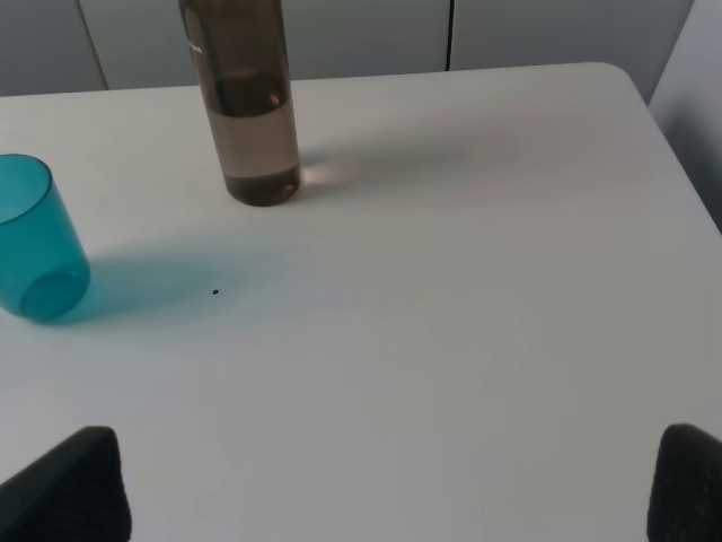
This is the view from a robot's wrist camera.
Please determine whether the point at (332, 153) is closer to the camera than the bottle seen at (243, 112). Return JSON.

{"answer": false}

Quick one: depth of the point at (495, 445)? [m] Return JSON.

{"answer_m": 0.380}

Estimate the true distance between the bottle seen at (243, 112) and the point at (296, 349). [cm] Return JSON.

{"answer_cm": 16.6}

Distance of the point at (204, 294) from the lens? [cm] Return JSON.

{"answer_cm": 46.5}

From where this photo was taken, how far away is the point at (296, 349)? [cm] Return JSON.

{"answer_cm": 42.7}

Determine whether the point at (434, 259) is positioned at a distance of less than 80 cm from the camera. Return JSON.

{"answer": true}

